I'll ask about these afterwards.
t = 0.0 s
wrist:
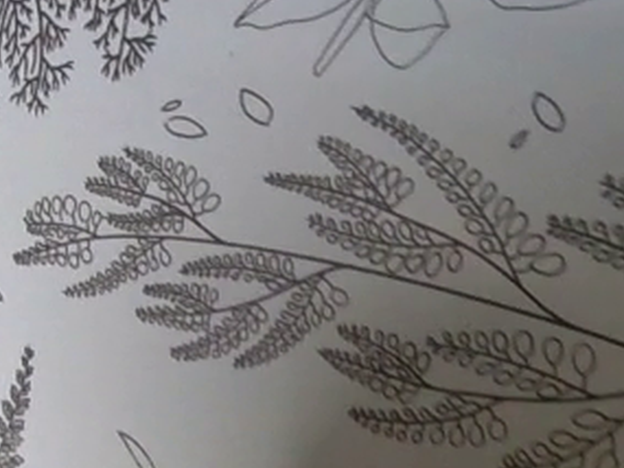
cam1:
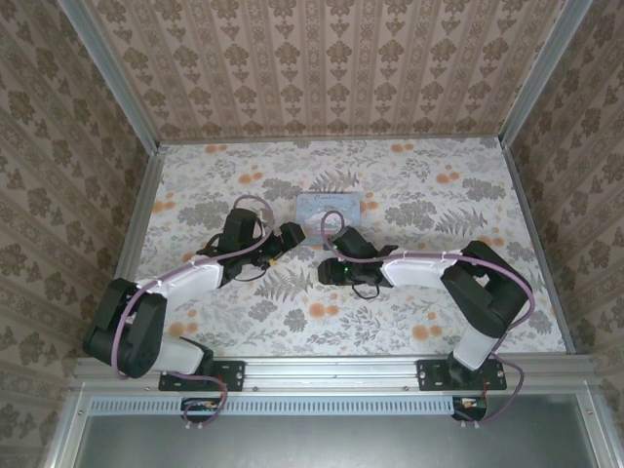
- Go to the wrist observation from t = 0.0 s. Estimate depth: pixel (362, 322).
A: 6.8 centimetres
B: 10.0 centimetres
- B
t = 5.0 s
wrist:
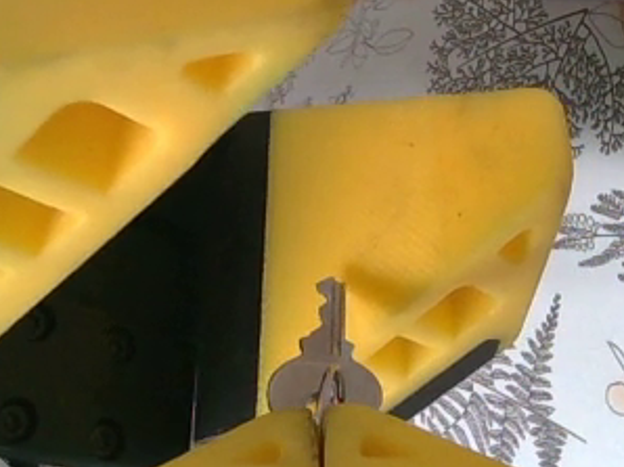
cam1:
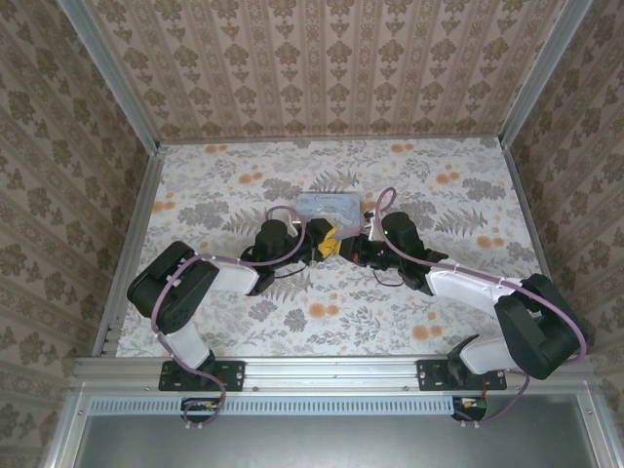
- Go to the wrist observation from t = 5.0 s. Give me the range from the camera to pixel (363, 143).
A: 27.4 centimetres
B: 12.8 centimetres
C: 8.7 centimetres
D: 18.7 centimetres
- B
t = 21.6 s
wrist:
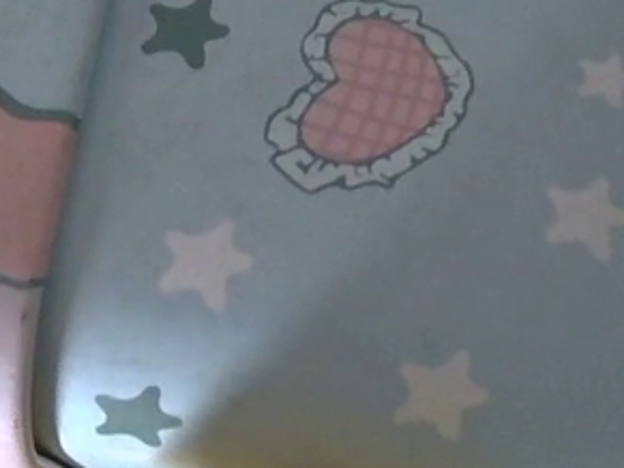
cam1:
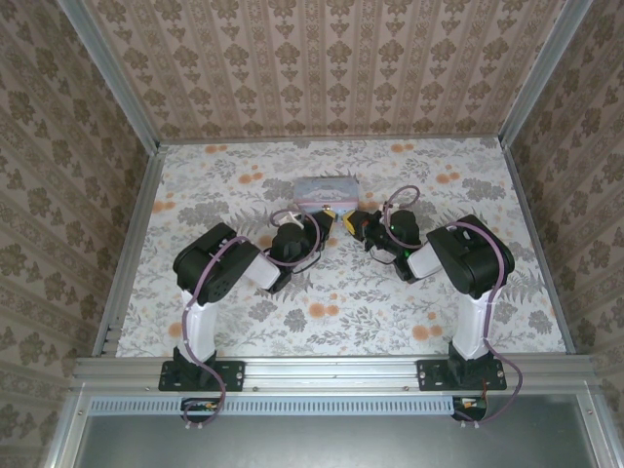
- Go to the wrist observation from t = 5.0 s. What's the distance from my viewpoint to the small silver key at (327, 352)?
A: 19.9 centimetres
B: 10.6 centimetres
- B
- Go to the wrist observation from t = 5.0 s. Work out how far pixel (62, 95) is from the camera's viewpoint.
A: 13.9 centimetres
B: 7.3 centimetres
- B
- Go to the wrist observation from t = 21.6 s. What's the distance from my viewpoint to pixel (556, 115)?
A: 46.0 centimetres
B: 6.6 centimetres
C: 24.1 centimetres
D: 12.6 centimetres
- B
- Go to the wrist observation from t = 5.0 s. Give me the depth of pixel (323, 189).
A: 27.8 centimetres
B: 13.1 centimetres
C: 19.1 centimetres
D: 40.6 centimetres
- B
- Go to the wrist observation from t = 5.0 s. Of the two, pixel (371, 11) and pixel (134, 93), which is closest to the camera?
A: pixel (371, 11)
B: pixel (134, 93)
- B
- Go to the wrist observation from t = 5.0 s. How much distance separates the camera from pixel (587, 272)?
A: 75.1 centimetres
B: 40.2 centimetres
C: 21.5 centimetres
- C
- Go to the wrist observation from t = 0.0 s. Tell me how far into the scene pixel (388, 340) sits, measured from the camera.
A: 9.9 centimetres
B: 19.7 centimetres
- A
